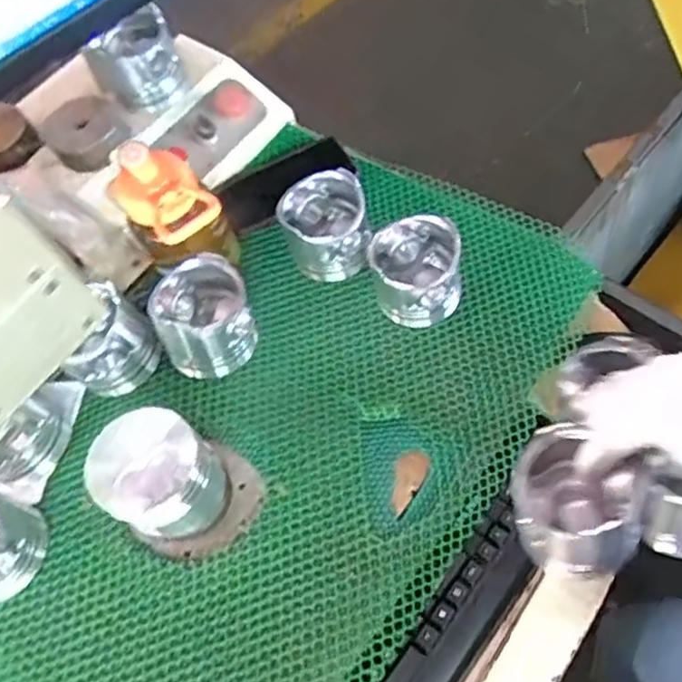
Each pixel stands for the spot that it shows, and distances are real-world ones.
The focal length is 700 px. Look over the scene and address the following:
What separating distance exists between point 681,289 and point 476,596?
992 millimetres

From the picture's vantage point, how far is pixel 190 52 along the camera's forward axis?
88.0 centimetres

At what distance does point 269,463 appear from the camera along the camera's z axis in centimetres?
67.1

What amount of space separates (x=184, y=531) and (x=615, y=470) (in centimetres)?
37.5

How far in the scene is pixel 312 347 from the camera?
2.423ft

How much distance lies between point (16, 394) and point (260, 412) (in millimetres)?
356

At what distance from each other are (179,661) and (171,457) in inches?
6.79

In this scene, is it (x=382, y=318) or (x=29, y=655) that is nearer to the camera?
(x=29, y=655)

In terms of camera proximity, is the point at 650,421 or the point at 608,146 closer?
the point at 650,421

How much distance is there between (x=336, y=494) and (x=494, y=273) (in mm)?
290

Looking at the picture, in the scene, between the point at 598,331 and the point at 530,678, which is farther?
the point at 598,331

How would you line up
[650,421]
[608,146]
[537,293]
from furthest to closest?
[608,146] > [537,293] > [650,421]

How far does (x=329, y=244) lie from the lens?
0.713 m

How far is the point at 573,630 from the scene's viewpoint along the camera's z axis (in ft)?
2.059

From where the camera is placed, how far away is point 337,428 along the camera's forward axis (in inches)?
26.55

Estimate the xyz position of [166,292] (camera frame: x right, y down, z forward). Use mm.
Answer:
(-167, -48, 695)

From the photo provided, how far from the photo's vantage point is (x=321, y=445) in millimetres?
666

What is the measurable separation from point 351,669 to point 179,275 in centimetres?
40.0

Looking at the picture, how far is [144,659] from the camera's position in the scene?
61.0 centimetres

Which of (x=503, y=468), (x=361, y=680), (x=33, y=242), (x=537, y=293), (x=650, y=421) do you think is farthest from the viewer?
(x=537, y=293)

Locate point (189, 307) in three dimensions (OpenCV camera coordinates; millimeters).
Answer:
(-150, -34, 721)

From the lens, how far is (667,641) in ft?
2.313

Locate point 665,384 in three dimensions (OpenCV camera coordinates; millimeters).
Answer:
(240, 32, 493)
